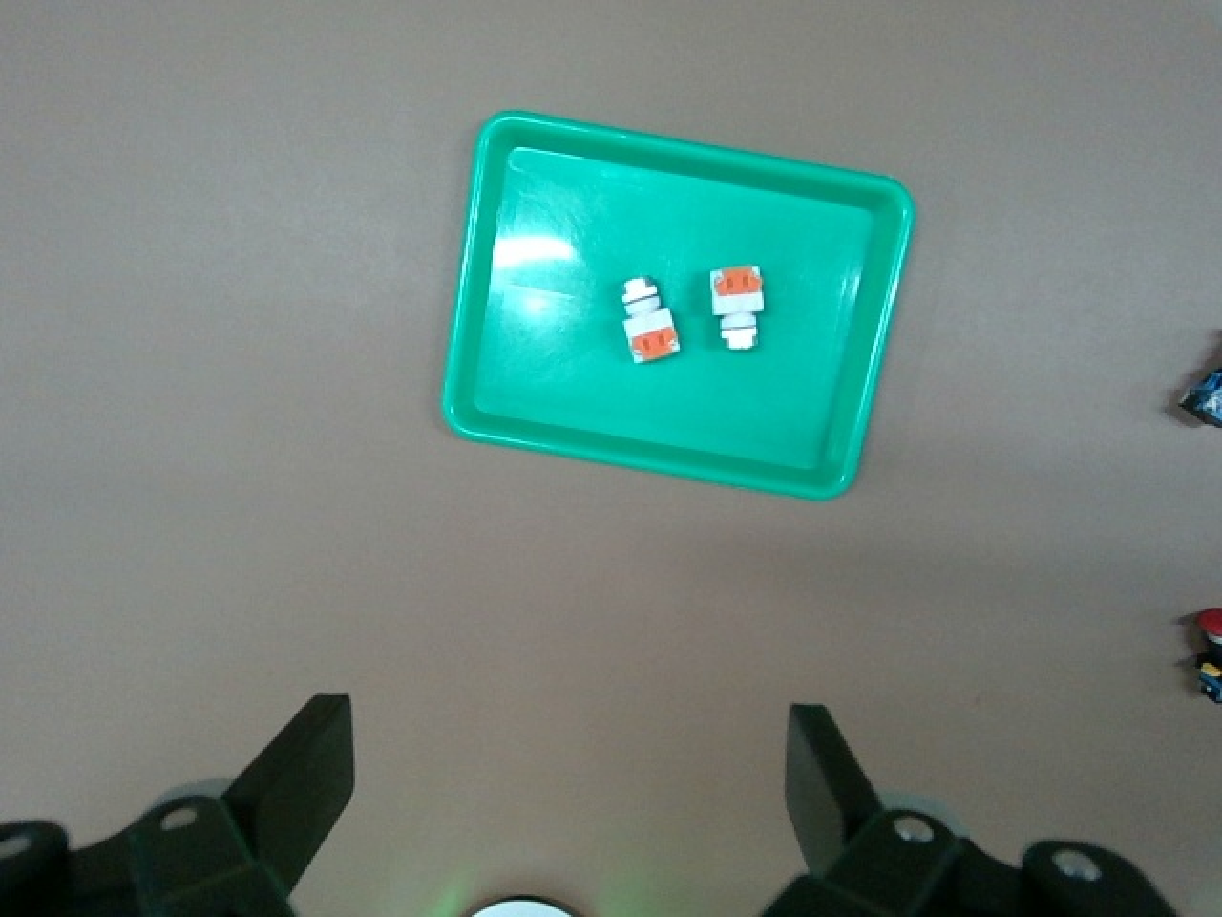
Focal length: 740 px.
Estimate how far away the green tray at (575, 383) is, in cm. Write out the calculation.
Actual span ≈ 33.7 cm
Edge pixels: (460, 269), (885, 345)
Apparent span = √((885 − 460)² + (345 − 269)²) = 432 px
Distance from the camera = focal length × actual span ÷ apparent span = 740 × 33.7 ÷ 432 = 57.7 cm
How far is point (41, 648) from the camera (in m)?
0.663
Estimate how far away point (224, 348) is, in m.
0.611
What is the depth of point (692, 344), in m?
0.605
